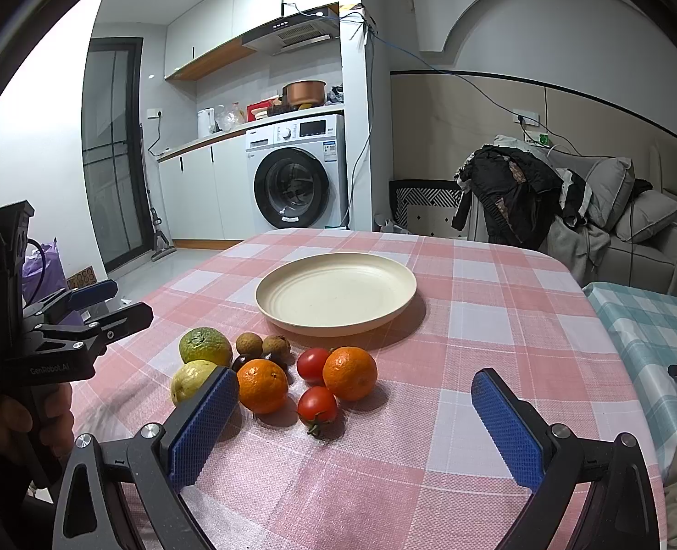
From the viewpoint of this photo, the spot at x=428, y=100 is 1.58 m away.
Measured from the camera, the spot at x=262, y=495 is 0.13 m away.
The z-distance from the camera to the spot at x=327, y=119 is 1.32 m.
